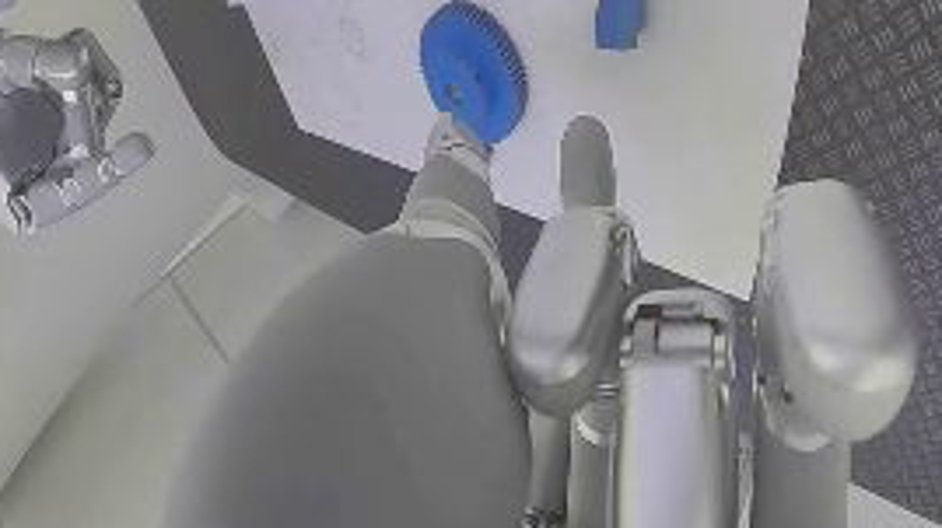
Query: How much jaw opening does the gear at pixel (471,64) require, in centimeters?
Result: 5.9 cm
